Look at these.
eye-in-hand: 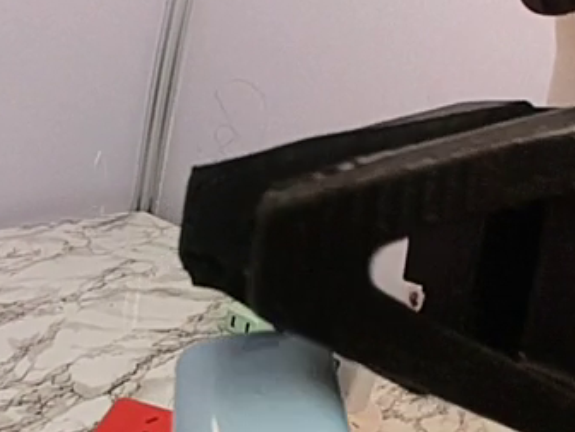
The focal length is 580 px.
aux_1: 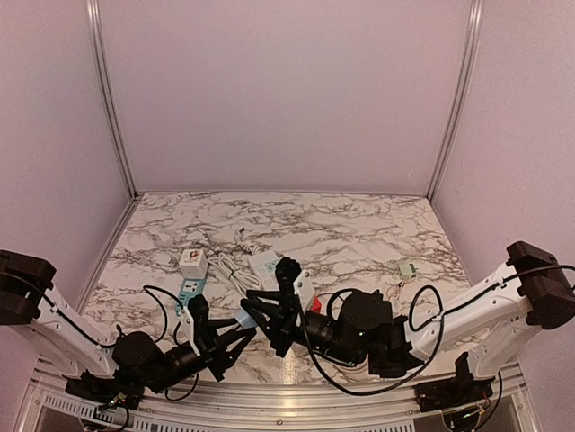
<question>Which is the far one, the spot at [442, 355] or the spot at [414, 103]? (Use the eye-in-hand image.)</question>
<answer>the spot at [414, 103]</answer>
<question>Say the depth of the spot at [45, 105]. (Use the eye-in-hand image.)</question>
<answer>78.0 cm</answer>
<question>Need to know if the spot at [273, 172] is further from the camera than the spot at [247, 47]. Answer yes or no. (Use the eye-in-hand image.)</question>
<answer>no</answer>
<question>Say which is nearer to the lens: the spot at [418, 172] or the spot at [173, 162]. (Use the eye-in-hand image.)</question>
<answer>the spot at [418, 172]</answer>
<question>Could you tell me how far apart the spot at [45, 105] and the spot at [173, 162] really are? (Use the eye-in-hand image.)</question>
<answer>25.7 cm</answer>
